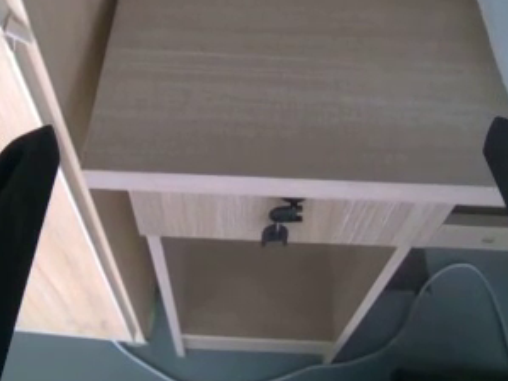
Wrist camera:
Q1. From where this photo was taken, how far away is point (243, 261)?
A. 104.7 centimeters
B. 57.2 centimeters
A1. A. 104.7 centimeters

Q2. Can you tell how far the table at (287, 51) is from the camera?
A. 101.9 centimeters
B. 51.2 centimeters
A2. B. 51.2 centimeters

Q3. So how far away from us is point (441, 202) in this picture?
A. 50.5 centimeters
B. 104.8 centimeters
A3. A. 50.5 centimeters

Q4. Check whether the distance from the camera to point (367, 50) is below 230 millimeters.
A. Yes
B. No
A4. B. No

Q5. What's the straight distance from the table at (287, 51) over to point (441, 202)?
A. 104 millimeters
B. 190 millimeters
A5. B. 190 millimeters

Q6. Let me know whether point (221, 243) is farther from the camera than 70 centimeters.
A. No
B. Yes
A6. B. Yes

